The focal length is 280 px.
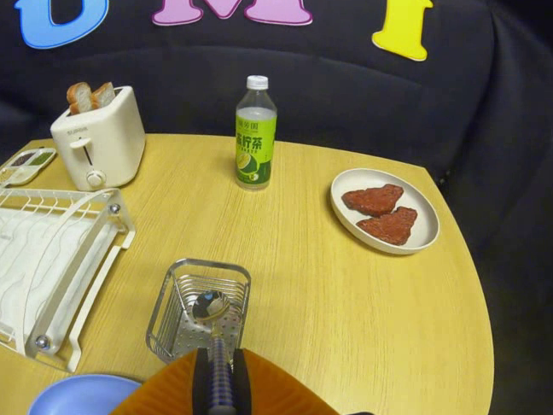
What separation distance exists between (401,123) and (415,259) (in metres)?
0.494

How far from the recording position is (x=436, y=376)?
0.796ft

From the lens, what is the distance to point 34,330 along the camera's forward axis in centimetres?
15.4

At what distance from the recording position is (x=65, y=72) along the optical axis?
51.2 cm

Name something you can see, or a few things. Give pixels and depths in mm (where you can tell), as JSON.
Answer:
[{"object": "light blue plate", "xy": [72, 411], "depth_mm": 148}, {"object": "white oval dish", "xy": [422, 223], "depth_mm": 452}, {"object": "white wire dish rack", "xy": [17, 265]}, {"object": "spoon", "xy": [212, 306]}, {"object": "small wire basket", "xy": [181, 318]}, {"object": "green-labelled bottle", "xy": [256, 136], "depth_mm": 412}]

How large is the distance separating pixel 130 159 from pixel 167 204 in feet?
0.423

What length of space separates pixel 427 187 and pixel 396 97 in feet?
0.941

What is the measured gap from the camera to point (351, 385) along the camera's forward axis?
0.235 metres

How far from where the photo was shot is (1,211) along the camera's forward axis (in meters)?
0.356

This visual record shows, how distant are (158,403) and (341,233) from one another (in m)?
0.378

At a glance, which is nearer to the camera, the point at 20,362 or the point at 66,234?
the point at 20,362

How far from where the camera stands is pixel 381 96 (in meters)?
0.643

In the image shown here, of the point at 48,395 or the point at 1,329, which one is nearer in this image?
the point at 48,395

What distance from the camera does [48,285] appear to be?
0.886 ft

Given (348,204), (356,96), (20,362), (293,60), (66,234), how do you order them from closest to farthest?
(20,362) < (66,234) < (348,204) < (293,60) < (356,96)

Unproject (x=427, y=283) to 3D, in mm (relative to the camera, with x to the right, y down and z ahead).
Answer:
(228, 116, 358)

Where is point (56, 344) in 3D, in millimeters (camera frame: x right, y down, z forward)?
(-234, 167, 198)

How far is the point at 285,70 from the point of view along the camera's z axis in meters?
0.591
